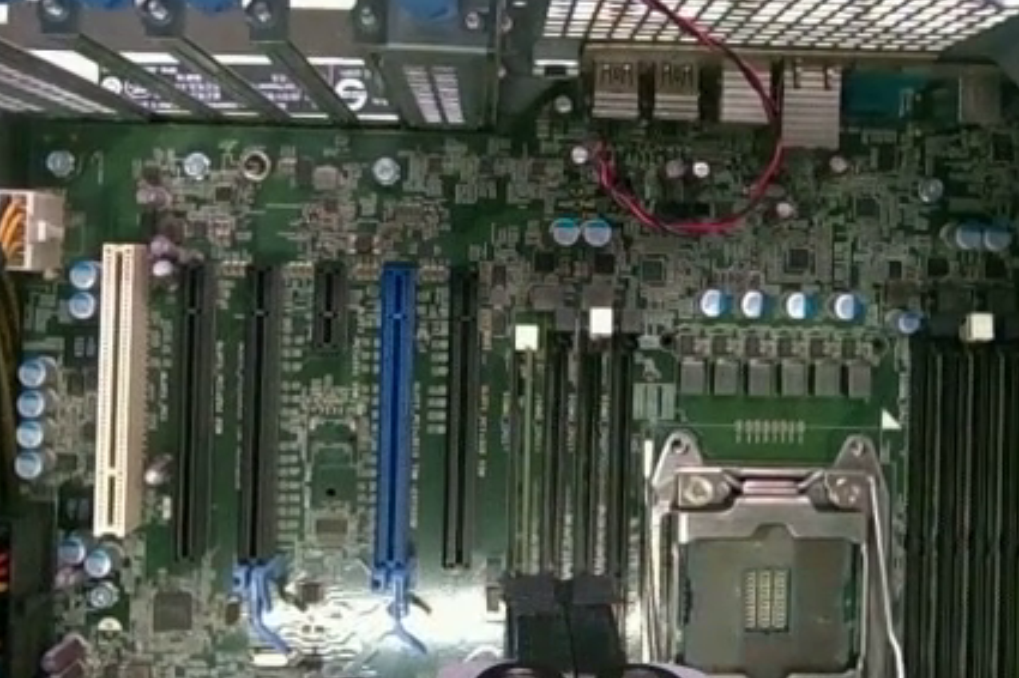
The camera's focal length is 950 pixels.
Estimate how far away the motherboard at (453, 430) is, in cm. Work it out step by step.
Actual size ≈ 27.8 cm
Opposite edges: (19, 455), (915, 404)
Size in the image = √((915 - 19)² + (455 - 404)²) = 897 px
Depth = focal length · actual size / size in the image = 950 · 27.8 / 897 = 29.4 cm
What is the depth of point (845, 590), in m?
0.295
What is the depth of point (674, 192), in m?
0.297
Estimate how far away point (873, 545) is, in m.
0.296
